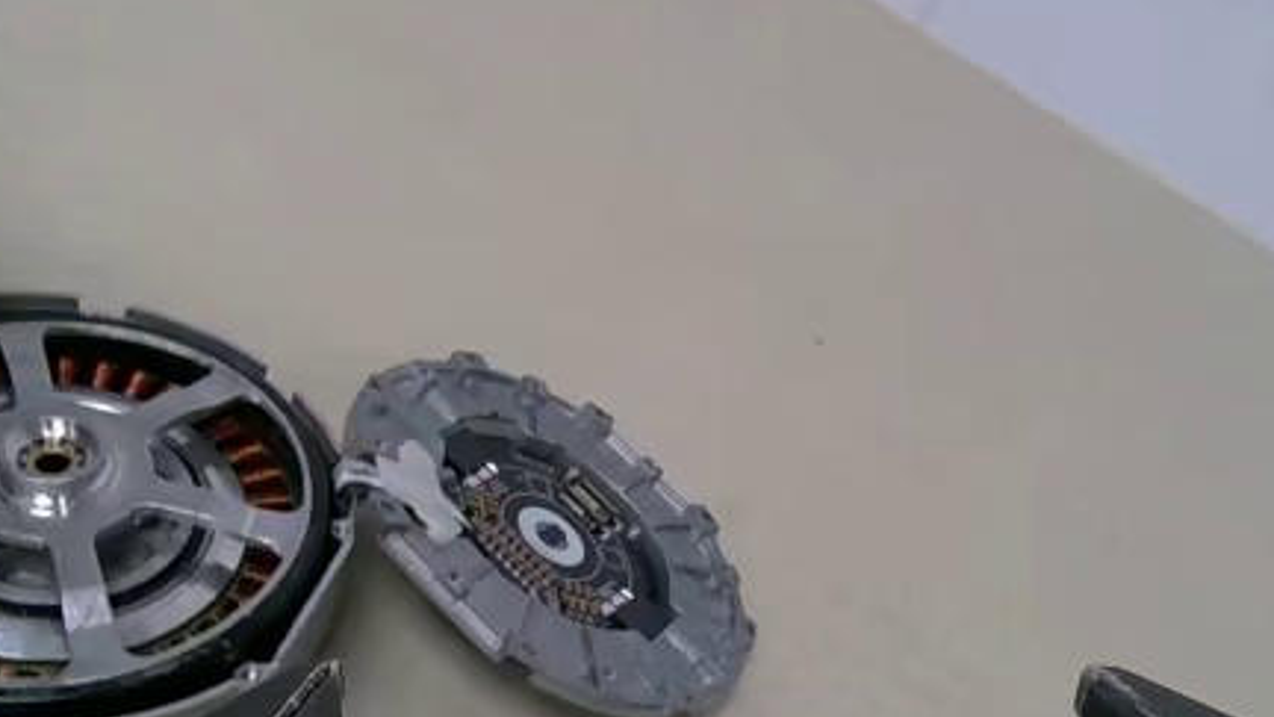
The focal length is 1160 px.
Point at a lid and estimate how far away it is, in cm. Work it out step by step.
Pixel: (550, 535)
Edge pixels: (381, 374), (717, 701)
Size in pixels = sqrt((717 - 381)^2 + (701 - 374)^2) = 469 px
Physical size ≈ 8.7 cm
Depth = focal length * physical size / size in pixels = 1160 * 8.7 / 469 = 21.5 cm
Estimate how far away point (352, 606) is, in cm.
20.3
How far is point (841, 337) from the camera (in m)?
0.33
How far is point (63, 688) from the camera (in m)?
0.15
